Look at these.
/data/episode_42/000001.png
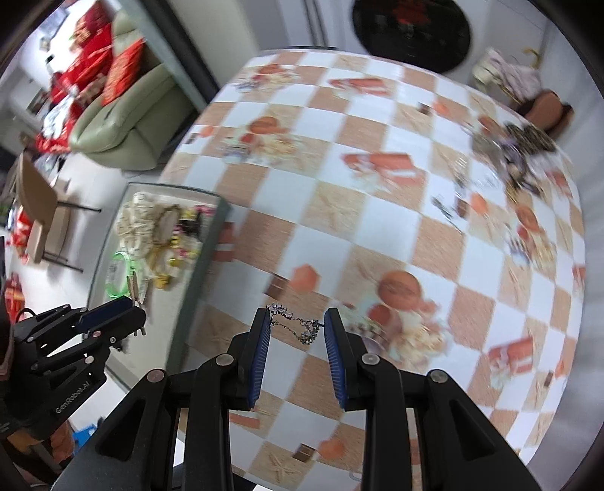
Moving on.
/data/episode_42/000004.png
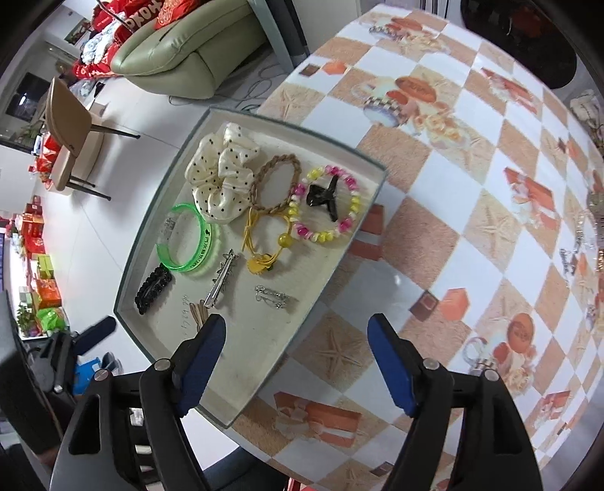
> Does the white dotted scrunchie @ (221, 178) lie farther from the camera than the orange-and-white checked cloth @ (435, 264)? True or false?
true
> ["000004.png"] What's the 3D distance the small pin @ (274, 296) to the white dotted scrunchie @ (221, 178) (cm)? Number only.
12.9
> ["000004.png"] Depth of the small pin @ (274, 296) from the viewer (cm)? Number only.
21.4
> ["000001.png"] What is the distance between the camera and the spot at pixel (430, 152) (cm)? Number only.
25.6
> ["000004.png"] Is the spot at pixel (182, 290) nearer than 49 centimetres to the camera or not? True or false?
true
